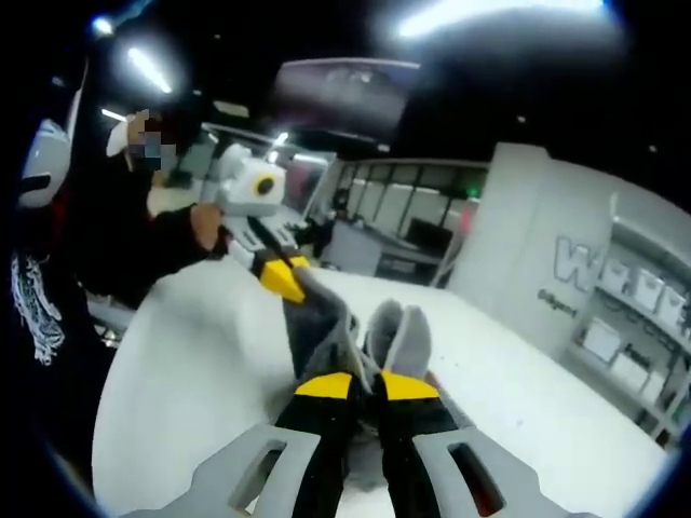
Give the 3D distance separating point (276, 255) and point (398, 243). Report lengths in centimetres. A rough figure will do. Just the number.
250
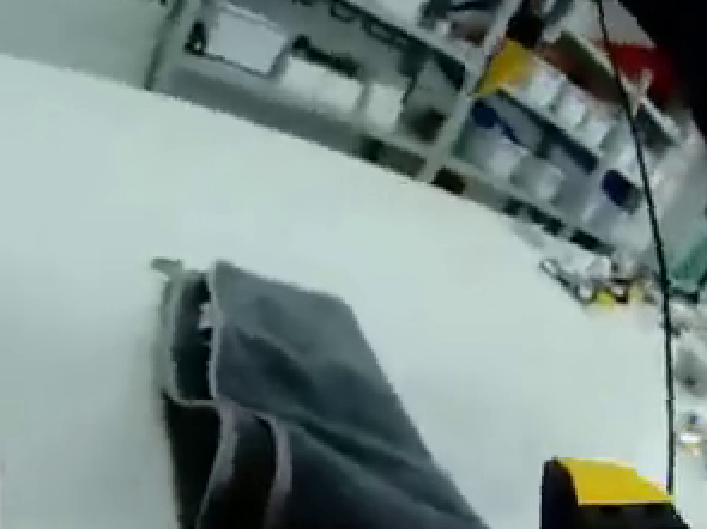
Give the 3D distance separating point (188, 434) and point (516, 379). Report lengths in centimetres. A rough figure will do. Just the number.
42
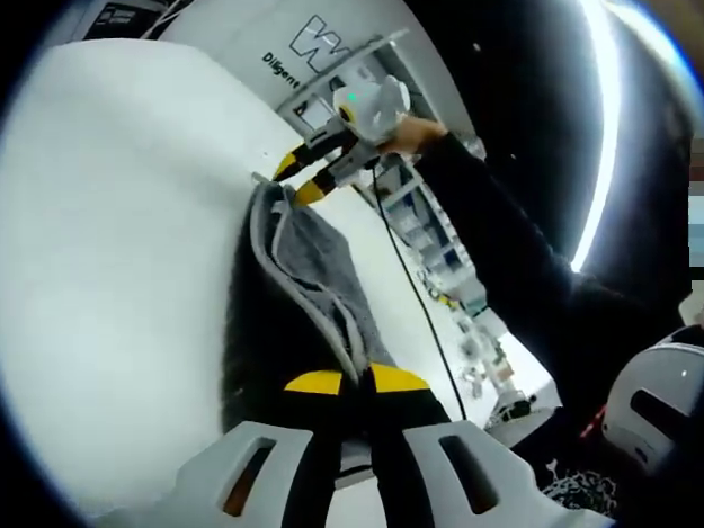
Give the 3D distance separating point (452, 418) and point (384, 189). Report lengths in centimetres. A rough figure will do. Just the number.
316
